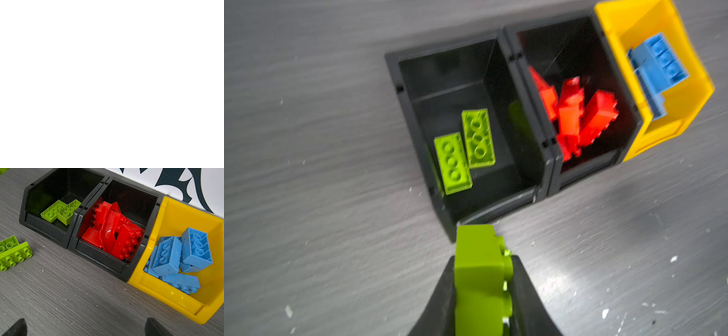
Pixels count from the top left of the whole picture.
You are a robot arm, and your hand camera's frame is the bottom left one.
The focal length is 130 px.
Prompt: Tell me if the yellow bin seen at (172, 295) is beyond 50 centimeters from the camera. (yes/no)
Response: No

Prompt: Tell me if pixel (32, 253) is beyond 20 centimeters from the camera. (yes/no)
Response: Yes

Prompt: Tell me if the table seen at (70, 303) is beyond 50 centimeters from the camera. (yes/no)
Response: No

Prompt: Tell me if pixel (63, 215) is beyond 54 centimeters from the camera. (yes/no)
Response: No

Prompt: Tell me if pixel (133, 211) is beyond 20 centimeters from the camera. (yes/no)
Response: Yes

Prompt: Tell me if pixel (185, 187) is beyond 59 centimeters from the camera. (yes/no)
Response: No

